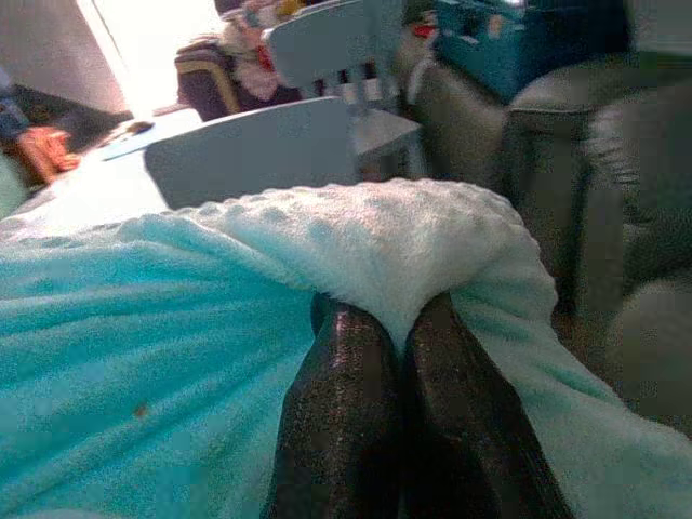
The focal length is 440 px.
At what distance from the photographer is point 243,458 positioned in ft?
0.270

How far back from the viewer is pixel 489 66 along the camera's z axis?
1.016m

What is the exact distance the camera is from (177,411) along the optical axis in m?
0.088

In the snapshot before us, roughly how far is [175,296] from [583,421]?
9.0 cm

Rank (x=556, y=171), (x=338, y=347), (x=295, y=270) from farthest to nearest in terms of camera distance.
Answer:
1. (x=556, y=171)
2. (x=295, y=270)
3. (x=338, y=347)

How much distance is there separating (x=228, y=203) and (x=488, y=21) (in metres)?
1.051

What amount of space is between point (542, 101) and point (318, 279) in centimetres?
83.8

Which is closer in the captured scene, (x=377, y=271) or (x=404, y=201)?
(x=377, y=271)

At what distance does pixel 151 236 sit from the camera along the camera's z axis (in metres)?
0.108

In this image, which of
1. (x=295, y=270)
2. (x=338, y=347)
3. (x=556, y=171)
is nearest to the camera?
(x=338, y=347)

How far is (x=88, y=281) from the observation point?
0.103 meters

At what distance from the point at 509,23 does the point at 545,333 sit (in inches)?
37.69

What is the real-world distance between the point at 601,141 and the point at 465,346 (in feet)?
2.161

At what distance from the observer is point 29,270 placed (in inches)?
4.34

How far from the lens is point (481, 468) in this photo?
0.182 ft

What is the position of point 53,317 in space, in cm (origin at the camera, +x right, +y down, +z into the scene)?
(-6.4, 1.4, 9.6)

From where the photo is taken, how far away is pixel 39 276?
10.8 centimetres

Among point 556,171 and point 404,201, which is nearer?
point 404,201

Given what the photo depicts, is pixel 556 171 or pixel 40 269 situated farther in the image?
pixel 556 171

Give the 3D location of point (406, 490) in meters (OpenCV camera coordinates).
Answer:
(0.009, 0.036, 0.068)

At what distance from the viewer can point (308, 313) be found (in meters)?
0.102

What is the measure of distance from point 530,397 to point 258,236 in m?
0.068

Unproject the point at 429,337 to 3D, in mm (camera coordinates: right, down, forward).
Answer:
(13, 13, 69)
